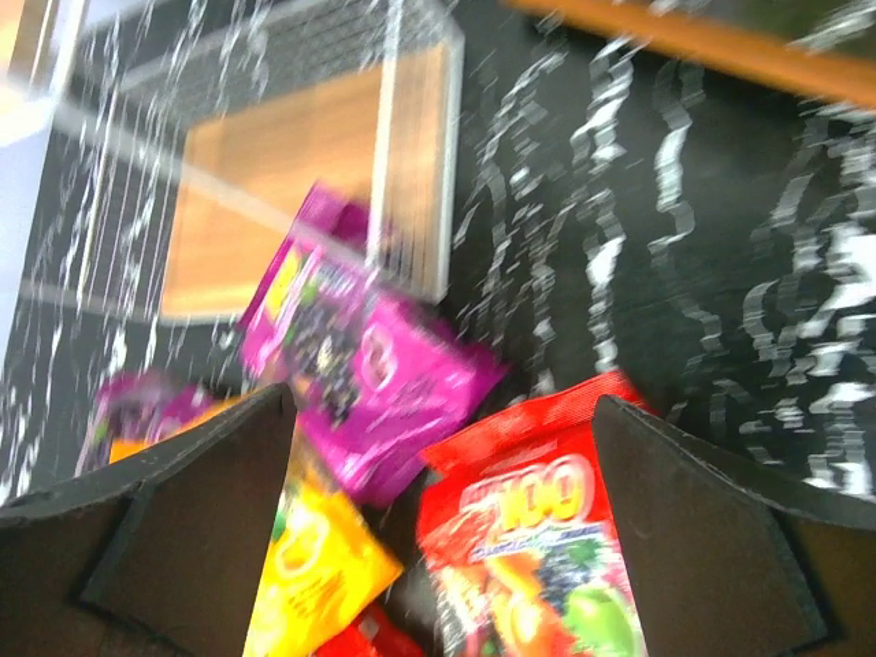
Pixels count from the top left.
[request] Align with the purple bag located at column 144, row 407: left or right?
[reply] Left.
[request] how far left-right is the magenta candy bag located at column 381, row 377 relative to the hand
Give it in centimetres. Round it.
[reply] Left by 3 centimetres.
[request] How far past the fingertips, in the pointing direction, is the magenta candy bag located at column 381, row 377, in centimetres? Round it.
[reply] About 10 centimetres.
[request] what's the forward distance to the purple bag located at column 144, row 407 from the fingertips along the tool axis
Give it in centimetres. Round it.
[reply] About 14 centimetres.
